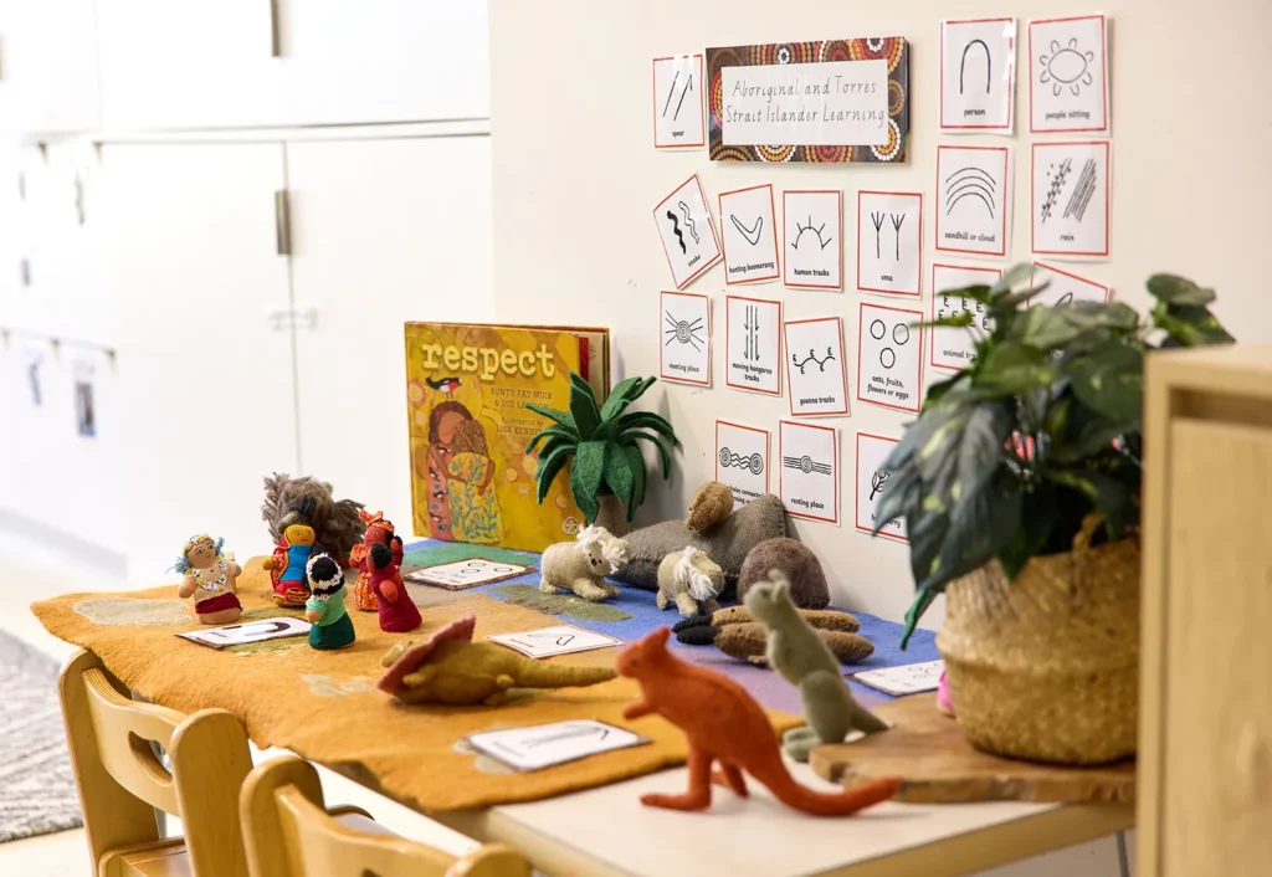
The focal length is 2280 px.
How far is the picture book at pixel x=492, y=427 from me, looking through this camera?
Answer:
From the lens, the picture book at pixel x=492, y=427 is about 2.90 m away.
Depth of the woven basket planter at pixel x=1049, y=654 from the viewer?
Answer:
The woven basket planter at pixel x=1049, y=654 appears at a camera distance of 1.89 m.
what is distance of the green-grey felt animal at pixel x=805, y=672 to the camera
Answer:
From the lens, the green-grey felt animal at pixel x=805, y=672 is about 2.01 m away.
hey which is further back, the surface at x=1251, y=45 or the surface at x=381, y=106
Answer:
Seen from the camera, of the surface at x=1251, y=45 and the surface at x=381, y=106 the further one is the surface at x=381, y=106.
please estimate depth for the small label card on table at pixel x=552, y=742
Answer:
In this image, the depth of the small label card on table at pixel x=552, y=742 is roughly 2.05 m.
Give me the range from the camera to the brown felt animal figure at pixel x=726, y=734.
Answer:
The brown felt animal figure at pixel x=726, y=734 appears at a camera distance of 1.90 m.
